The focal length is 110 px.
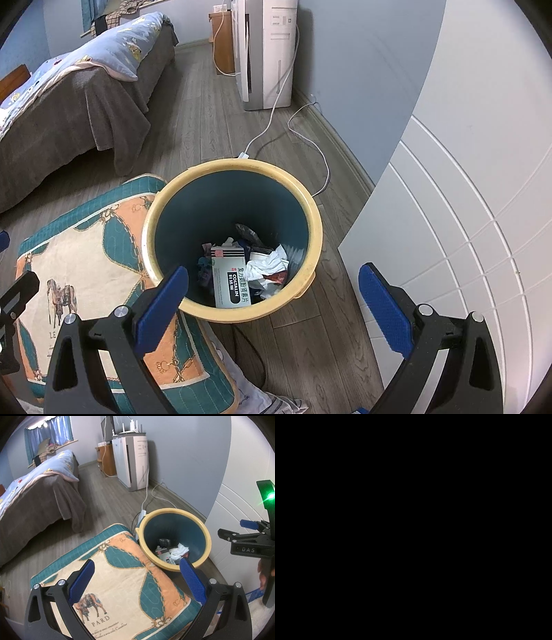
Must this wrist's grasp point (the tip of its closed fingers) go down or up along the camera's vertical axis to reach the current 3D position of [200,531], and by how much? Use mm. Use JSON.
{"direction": "up", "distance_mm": 28}

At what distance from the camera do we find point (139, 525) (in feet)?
1.211

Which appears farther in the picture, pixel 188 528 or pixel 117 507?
pixel 117 507

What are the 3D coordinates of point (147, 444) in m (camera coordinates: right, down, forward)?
(0.090, -0.772, 0.727)

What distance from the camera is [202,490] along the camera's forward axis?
569 millimetres

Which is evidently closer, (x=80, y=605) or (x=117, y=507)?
(x=80, y=605)

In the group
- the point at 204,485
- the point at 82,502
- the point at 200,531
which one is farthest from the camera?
the point at 82,502

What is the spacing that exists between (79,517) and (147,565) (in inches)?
26.74

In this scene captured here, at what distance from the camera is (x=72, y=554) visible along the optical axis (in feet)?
1.061

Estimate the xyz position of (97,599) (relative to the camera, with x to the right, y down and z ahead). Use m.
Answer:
(-0.116, 0.200, 0.242)

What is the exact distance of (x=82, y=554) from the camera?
32.9 cm

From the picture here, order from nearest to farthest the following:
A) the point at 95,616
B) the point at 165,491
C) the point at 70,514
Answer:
the point at 95,616 < the point at 70,514 < the point at 165,491

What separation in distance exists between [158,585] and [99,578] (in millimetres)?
176

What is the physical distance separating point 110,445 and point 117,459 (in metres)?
0.423

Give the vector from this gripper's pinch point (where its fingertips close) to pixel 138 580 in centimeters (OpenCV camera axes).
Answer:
(0.2, 10.4, 14.1)

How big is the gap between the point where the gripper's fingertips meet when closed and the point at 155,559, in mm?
161

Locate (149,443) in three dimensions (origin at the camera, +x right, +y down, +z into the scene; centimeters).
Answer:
(11.4, -83.3, 76.9)

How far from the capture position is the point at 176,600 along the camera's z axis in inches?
8.73

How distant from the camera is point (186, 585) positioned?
0.445 m

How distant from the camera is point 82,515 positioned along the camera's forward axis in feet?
2.543

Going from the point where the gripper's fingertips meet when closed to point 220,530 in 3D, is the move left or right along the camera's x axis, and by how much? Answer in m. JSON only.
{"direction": "right", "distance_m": 0.155}

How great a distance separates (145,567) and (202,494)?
610mm

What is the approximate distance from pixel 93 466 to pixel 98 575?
261.6cm

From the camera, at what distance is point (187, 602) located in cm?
21.3

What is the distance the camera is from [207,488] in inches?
20.70

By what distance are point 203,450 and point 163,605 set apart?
753 millimetres

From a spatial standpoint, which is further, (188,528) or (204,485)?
(204,485)
